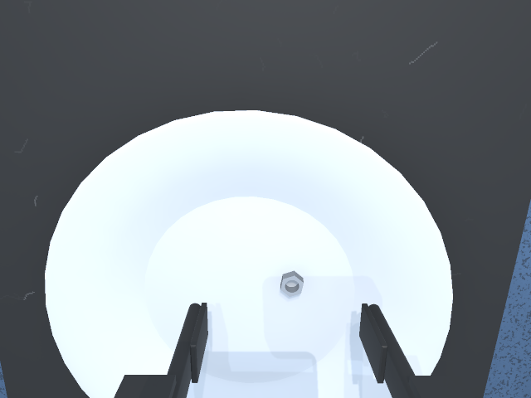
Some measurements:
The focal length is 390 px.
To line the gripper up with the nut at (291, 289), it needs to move 4 millimeters to the right.
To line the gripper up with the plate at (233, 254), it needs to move 22 millimeters to the left.
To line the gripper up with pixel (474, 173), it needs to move 83 millimeters to the right.
